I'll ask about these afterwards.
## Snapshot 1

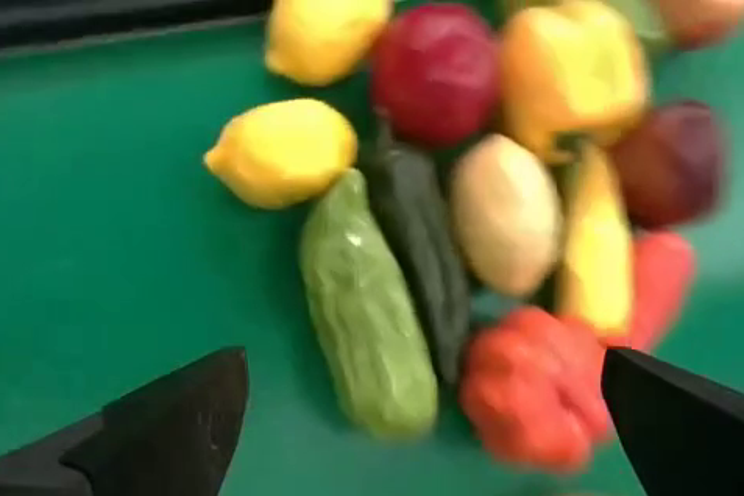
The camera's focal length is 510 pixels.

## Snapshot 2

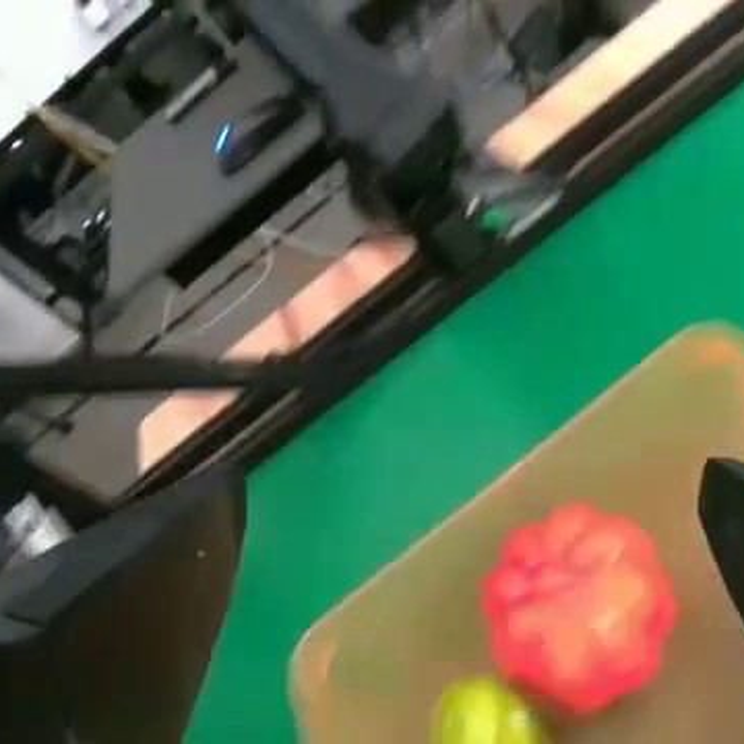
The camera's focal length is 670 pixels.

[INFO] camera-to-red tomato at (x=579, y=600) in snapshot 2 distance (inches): 11
